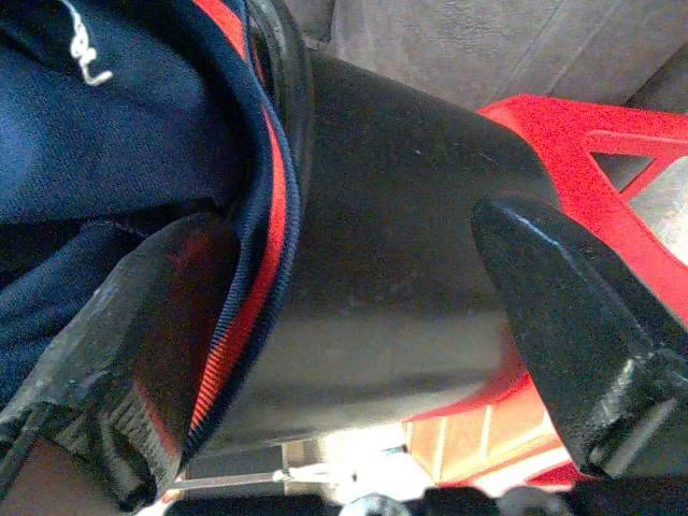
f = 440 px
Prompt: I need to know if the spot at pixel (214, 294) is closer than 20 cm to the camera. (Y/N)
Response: Y

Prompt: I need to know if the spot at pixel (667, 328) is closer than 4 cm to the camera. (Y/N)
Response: N

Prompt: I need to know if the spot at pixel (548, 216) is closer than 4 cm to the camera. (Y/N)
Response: N

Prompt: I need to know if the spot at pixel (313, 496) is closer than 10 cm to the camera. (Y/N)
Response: Y

